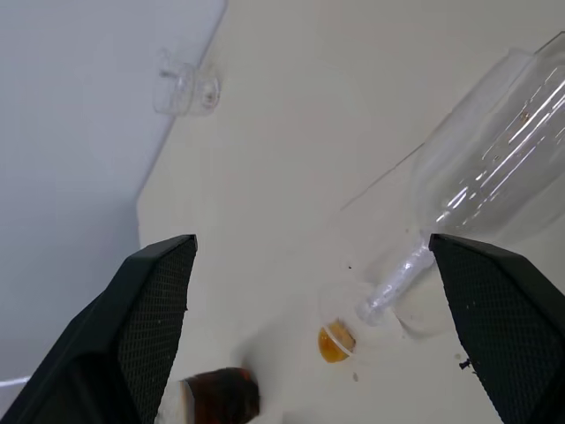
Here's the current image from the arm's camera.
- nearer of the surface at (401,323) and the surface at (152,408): The surface at (152,408).
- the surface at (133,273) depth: 70 mm.
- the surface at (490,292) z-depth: 75 mm.
